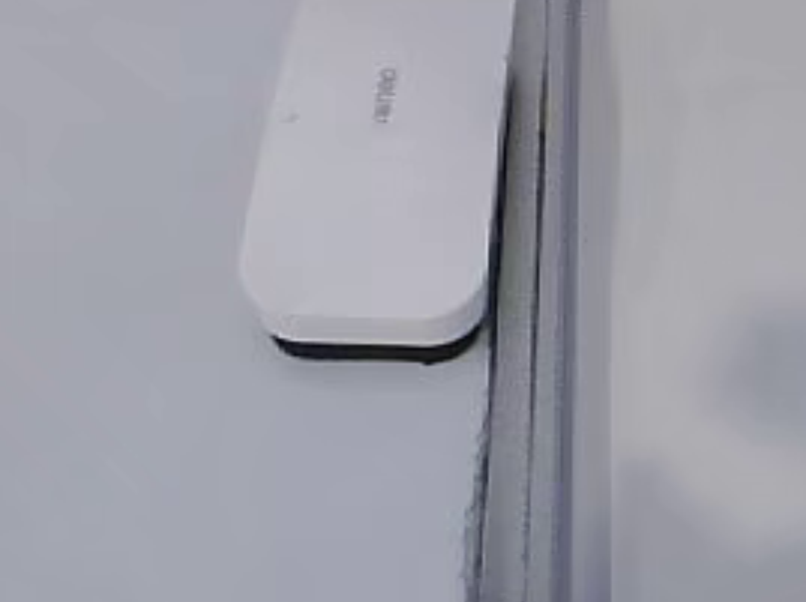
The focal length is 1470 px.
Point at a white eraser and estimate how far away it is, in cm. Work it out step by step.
Pixel: (373, 196)
Edge pixels: (262, 151), (497, 172)
Size in pixels = √((497 - 262)² + (172 - 151)²) = 236 px
Physical size ≈ 6.2 cm
Distance = focal length · physical size / size in pixels = 1470 · 6.2 / 236 = 38.6 cm
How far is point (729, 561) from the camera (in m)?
0.352
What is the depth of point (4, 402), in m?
0.370
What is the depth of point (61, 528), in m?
0.348
